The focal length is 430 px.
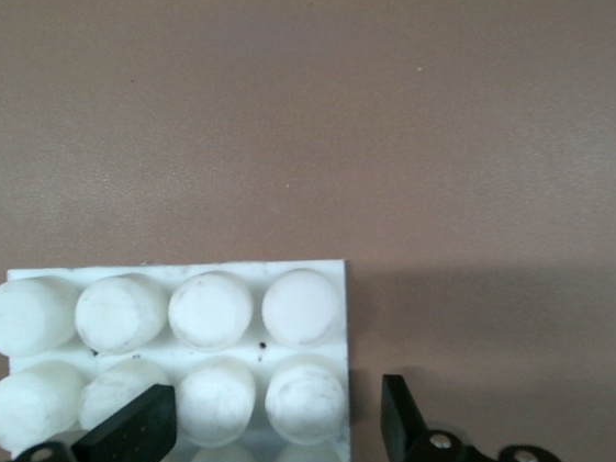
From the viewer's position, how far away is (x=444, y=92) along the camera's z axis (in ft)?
0.547

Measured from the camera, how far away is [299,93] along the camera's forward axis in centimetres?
16.7

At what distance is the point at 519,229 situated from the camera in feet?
0.541

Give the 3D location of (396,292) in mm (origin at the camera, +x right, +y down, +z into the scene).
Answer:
(34, 24, 164)

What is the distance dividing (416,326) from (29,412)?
14.1 cm

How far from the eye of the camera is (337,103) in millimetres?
167

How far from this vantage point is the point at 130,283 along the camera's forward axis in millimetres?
149

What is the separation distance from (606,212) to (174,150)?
0.562 feet

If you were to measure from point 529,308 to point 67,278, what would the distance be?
0.588 feet

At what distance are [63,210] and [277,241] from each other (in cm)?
8.5

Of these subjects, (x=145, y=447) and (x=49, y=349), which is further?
(x=49, y=349)

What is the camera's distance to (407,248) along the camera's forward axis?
0.541ft

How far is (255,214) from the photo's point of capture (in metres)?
0.166

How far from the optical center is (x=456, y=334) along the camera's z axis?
164mm

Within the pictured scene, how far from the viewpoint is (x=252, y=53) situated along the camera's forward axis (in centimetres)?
16.7

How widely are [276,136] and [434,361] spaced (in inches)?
4.21

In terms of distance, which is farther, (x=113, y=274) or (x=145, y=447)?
(x=113, y=274)

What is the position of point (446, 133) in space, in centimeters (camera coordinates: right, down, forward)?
(5.4, -3.8, 16.6)

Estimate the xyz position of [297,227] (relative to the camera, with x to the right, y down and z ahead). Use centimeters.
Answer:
(-0.4, -0.1, 16.6)

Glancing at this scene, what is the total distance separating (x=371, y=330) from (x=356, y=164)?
6.5 centimetres
